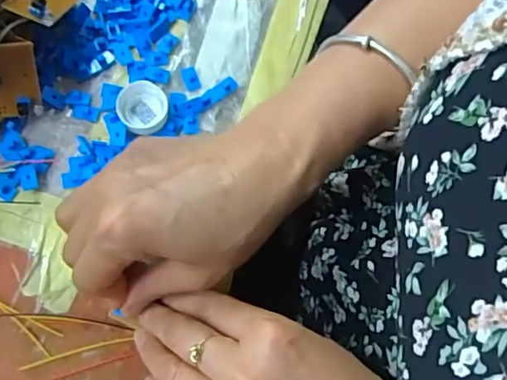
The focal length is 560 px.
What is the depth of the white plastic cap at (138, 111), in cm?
34.9
